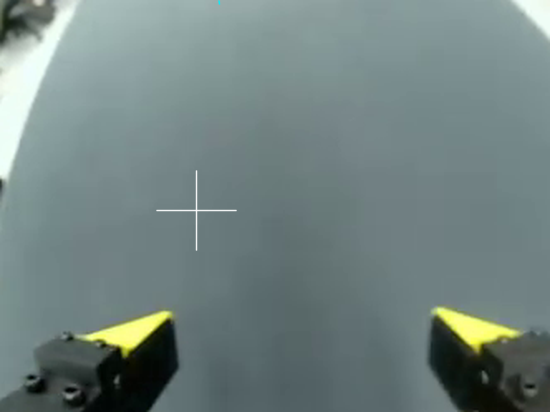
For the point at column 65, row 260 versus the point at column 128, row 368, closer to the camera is the point at column 128, row 368.
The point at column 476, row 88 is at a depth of 11.9 inches.
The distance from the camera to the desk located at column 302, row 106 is 12.0 inches.
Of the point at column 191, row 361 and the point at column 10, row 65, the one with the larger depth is the point at column 10, row 65.
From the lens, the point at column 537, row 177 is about 10.0 inches away.
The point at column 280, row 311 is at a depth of 9.2 inches.
